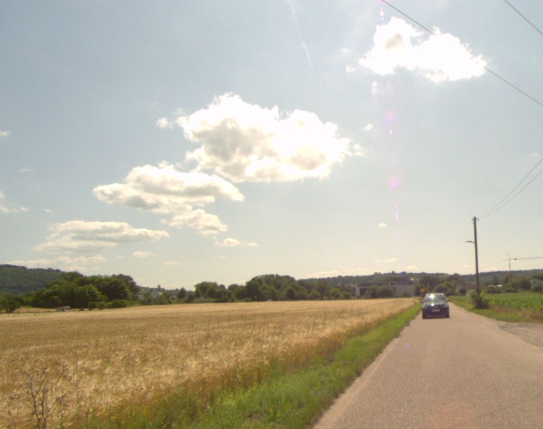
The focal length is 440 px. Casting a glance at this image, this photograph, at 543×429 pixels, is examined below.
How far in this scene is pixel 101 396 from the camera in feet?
20.6

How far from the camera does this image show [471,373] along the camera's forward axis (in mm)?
8068

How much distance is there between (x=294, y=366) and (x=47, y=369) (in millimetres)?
4209

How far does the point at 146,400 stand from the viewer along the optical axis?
592 centimetres

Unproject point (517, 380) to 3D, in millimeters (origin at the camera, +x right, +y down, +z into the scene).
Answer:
(4638, 3064, 7141)

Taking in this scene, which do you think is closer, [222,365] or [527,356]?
[222,365]

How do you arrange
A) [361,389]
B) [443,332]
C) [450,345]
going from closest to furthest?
[361,389]
[450,345]
[443,332]

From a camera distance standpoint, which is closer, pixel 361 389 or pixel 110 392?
pixel 110 392

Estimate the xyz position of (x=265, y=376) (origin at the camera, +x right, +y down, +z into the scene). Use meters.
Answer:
(-0.11, 2.93, 8.08)

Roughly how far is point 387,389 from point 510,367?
3577mm

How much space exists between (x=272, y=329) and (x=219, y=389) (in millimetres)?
9138

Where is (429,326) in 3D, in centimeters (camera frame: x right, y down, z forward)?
(819, 560, 2136)

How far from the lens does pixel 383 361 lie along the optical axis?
1047cm

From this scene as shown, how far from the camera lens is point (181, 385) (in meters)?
6.65

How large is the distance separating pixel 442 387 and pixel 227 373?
3742 mm

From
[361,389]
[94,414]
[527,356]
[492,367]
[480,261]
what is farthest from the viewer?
[480,261]

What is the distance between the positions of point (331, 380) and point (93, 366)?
14.0 feet

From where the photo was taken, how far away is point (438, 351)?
1162 cm

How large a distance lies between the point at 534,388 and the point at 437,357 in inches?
166

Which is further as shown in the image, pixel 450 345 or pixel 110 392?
pixel 450 345

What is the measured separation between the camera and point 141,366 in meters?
8.98

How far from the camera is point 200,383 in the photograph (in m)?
6.77

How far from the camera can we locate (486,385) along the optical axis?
685 cm
